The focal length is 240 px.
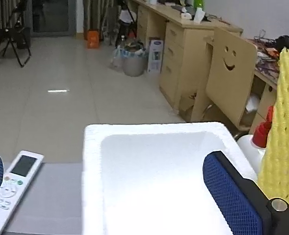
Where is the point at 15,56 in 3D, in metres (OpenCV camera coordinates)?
(-1.622, -0.752, 2.688)

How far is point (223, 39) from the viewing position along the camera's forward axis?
46.69 inches

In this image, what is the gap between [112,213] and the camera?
1.028ft

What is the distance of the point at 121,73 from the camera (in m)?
2.58

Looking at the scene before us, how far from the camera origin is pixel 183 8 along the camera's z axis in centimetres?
191.6

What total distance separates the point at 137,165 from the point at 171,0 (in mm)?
2740

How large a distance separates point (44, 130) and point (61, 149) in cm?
24.9

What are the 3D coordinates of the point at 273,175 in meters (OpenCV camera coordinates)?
(0.087, 0.041, 0.143)

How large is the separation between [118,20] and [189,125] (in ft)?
9.59

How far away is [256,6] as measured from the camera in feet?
5.26

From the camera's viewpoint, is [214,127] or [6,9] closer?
[214,127]

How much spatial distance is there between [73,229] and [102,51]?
3.02m

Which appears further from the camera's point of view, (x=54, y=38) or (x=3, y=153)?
(x=54, y=38)

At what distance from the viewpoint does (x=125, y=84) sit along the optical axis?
94.04 inches

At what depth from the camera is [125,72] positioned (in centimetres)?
259.5

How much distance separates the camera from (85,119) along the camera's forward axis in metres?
1.83

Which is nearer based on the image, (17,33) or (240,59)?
(240,59)
